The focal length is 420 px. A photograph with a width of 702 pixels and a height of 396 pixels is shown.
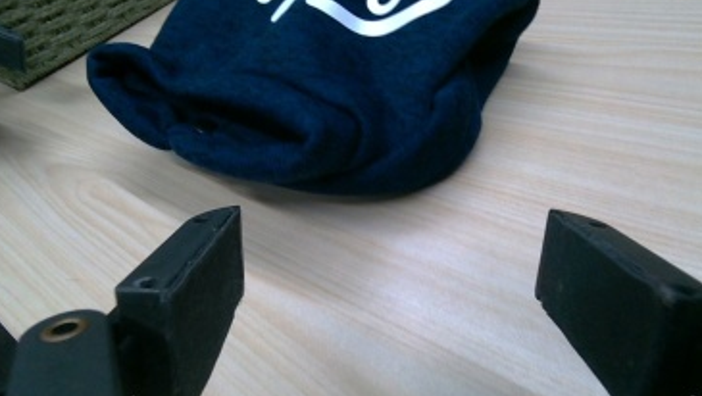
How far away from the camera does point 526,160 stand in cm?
17.8

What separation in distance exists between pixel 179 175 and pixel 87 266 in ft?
0.201

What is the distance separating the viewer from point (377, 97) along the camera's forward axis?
0.567 feet

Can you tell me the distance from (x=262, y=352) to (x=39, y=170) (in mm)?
211

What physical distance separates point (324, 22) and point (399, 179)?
0.285 ft

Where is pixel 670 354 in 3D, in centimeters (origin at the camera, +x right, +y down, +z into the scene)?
(4.8, 2.4, 6.3)

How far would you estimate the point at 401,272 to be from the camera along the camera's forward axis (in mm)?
154

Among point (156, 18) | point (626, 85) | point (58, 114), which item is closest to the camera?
point (626, 85)

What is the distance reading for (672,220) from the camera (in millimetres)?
144

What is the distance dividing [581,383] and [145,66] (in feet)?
0.721

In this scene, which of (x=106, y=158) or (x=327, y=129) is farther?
(x=106, y=158)

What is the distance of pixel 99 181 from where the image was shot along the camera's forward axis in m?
0.234

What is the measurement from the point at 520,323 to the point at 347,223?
0.076 metres

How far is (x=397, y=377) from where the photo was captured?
0.129 m

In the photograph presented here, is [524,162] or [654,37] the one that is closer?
[524,162]

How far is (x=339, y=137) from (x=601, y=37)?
17.0cm

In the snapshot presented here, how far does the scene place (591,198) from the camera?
0.517 feet

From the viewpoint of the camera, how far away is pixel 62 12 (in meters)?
0.351

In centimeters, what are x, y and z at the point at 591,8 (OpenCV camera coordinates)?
(14.3, -11.3, 24.8)

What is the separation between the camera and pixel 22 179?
9.97 inches

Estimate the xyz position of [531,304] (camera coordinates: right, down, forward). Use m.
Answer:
(0.059, 0.035, 0.135)

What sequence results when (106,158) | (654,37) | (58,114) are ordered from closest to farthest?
(654,37) → (106,158) → (58,114)
